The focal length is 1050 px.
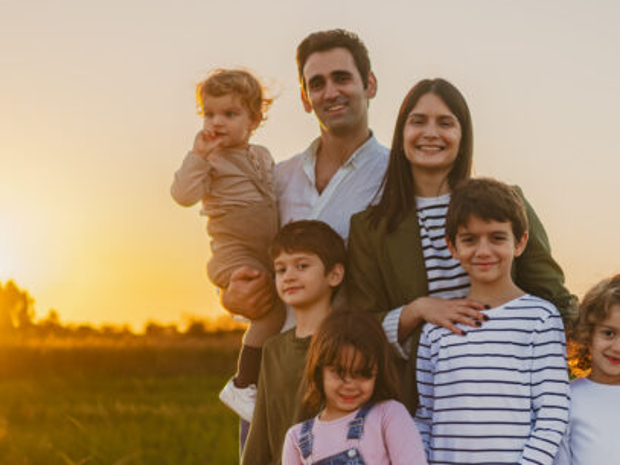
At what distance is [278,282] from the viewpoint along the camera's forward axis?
370 cm

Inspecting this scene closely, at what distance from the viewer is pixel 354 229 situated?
3785 mm

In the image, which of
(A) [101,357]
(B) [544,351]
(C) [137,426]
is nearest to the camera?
(B) [544,351]

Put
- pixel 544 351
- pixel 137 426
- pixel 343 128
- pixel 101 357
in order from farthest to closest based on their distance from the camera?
1. pixel 101 357
2. pixel 137 426
3. pixel 343 128
4. pixel 544 351

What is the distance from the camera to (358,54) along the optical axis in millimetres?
4078

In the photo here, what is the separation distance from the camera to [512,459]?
319cm

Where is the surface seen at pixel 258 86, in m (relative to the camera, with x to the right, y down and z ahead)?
(-0.19, -0.57, 4.25)

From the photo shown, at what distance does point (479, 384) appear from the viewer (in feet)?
10.7

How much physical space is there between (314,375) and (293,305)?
0.40 meters

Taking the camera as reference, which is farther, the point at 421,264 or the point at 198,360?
the point at 198,360

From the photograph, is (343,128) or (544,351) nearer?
(544,351)

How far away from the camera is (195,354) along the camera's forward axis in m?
47.1

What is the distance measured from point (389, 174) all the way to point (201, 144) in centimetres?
86

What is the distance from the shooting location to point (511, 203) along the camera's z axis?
10.8 feet

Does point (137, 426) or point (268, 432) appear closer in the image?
point (268, 432)

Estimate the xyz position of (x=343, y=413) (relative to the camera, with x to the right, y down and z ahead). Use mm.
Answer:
(109, 586, 3388)

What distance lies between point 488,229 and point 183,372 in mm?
42595

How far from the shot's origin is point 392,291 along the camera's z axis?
3694mm

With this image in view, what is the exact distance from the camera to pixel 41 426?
67.8ft

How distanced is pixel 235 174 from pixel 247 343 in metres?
0.66

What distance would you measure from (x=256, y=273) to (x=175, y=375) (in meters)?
40.6

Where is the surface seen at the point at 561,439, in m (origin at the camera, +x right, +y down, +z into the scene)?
(0.78, 0.65, 3.19)

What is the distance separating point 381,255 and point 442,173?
0.36 m
